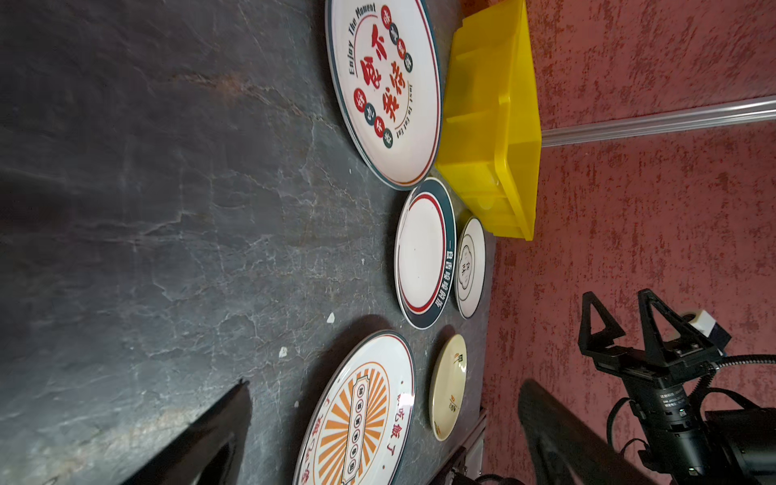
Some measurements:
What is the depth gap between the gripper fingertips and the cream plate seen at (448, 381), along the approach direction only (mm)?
About 264 millimeters along the axis.

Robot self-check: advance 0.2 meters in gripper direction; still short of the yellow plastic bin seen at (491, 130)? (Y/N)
Y

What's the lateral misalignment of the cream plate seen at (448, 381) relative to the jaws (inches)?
4.6 inches to the right.

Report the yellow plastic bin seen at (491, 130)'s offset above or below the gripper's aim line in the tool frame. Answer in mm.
Shift 50 millimeters up.

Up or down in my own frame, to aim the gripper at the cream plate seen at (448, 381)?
It's down.

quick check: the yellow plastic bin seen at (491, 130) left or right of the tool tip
Right, no doubt.

